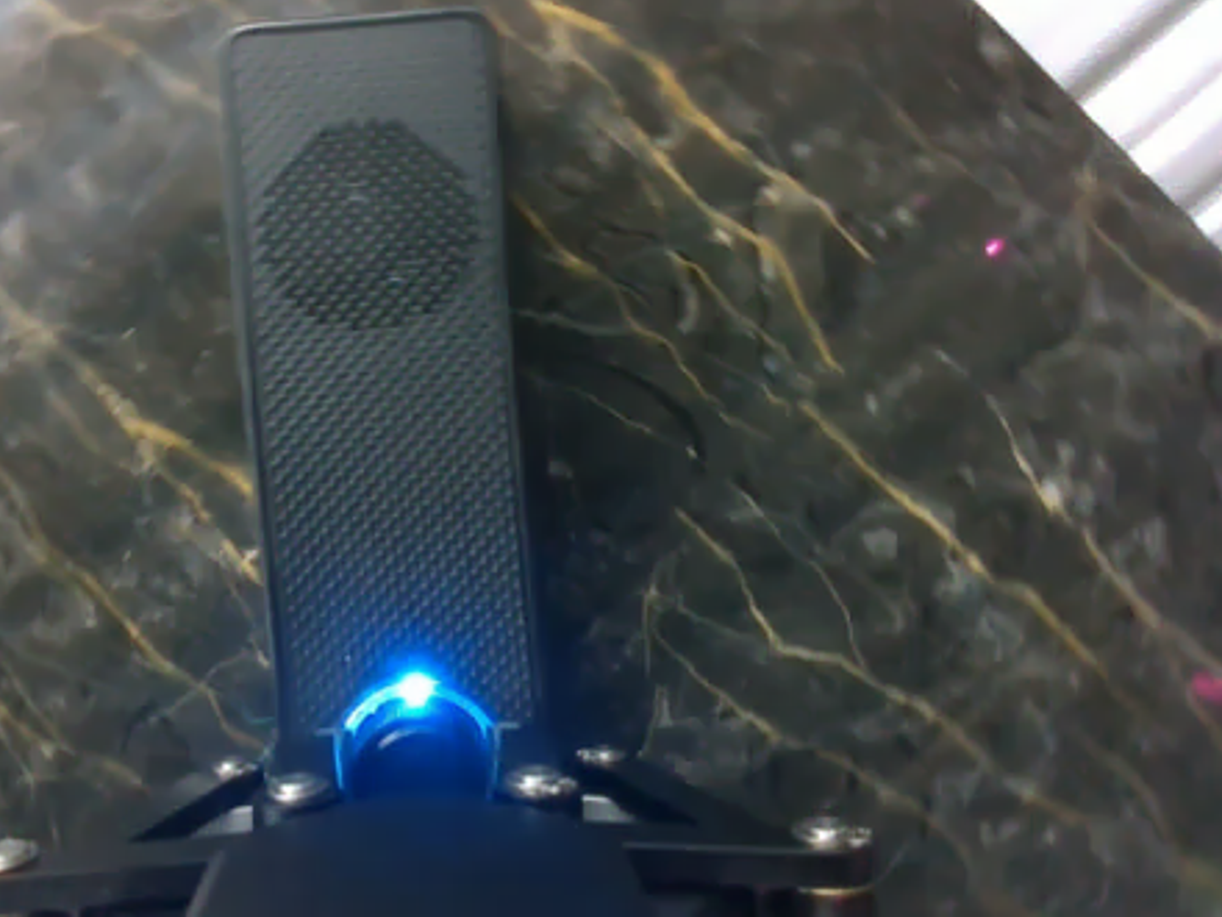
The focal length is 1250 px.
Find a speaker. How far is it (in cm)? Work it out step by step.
Position in the image: (365, 170)
Edge pixels: (354, 19), (397, 673)
Apparent span = sqrt((397 - 354)^2 + (673 - 19)^2) = 655 px
Physical span: about 13.5 cm
Depth = focal length * physical span / apparent span = 1250 * 13.5 / 655 = 25.8 cm
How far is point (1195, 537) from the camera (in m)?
0.308
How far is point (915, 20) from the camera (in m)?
0.305
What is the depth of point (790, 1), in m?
0.305
